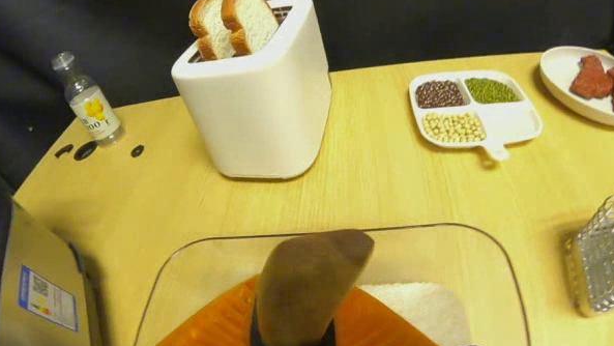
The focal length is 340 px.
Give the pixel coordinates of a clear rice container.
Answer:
[454,269]

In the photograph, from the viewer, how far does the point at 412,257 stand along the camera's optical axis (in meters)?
0.276

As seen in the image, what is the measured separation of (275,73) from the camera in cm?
27.9

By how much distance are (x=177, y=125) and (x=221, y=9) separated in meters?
0.292

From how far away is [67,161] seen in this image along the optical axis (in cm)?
51.1

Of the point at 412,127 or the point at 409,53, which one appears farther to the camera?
the point at 409,53

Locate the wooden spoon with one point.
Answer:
(309, 285)

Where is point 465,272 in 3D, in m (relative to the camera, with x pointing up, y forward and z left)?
(-0.101, 0.252, -0.135)

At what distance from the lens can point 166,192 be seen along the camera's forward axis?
0.400 m

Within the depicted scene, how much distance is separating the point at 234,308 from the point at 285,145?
0.244m

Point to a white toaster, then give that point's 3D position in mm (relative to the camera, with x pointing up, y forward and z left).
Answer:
(257, 93), at (79, 286, 44)

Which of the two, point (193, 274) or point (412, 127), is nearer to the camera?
point (193, 274)

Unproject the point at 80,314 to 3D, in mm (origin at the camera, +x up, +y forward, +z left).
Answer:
(-155, 223, 199)

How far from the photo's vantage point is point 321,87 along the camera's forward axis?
40.2 centimetres

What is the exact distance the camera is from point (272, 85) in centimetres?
28.5

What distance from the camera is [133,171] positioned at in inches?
17.59

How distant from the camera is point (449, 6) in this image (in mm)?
519

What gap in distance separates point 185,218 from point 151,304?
0.407 feet

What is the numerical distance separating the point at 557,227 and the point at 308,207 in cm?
25.8

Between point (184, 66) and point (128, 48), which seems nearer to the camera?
point (184, 66)
